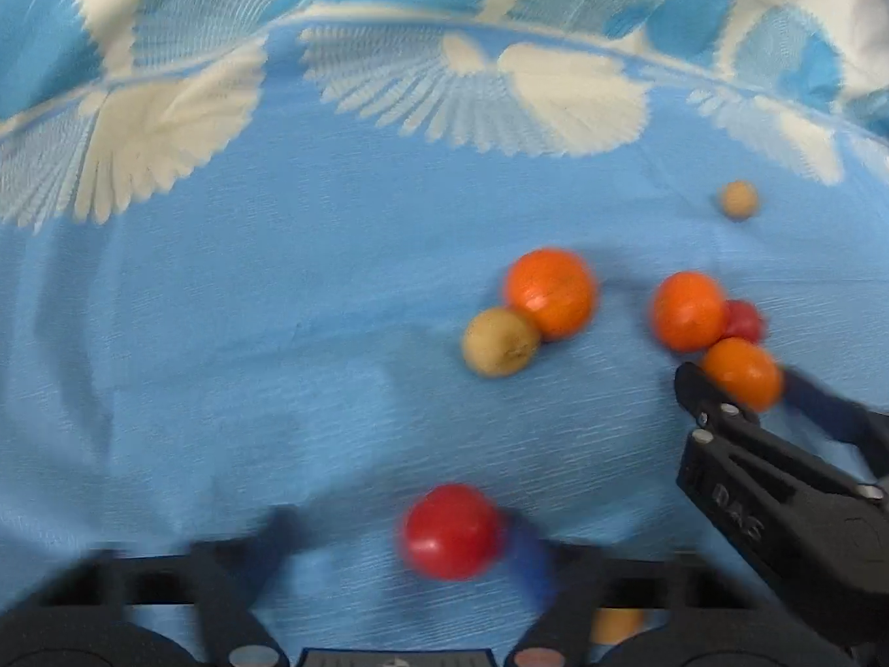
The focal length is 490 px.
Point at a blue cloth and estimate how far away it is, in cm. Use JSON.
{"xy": [190, 276], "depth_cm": 20.8}
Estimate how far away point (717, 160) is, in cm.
26.9
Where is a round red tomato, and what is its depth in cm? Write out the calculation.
Location: (451, 533)
Edge pixels: (448, 580), (453, 483)
Size in the image = √((453 - 448)² + (580 - 483)²) = 97 px
True size ≈ 3.0 cm
Distance from the camera = focal length × true size / size in the image = 490 × 3.0 / 97 = 15.2 cm
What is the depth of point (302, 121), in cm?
26.5
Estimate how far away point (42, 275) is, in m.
0.203
